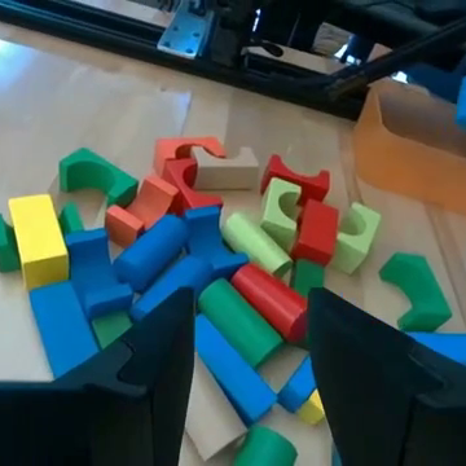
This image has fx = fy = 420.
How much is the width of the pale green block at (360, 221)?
0.029 m
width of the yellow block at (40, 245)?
0.028 m
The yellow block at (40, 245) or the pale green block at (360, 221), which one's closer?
The yellow block
